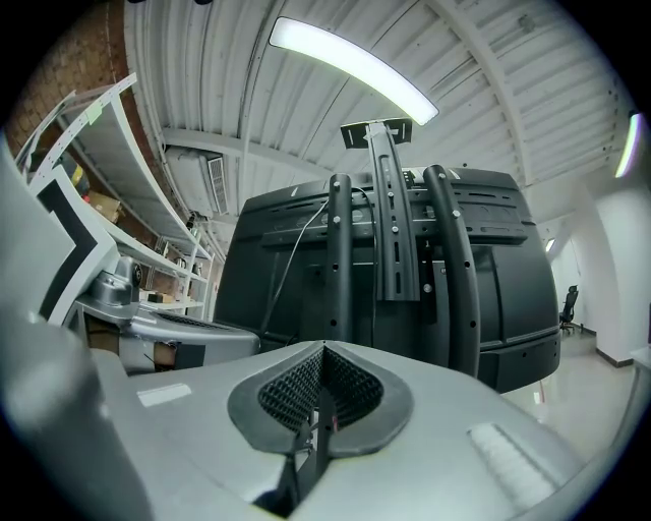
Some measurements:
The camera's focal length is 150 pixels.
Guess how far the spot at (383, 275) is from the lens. About 27.3 centimeters from the camera.
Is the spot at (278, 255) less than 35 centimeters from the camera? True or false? false
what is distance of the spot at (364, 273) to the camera Looks like 31.4 centimeters.
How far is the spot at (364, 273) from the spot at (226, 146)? Looks like 197.3 centimeters.
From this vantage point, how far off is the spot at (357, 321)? Roughly 29.3 centimeters.
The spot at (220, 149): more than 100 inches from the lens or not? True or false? false
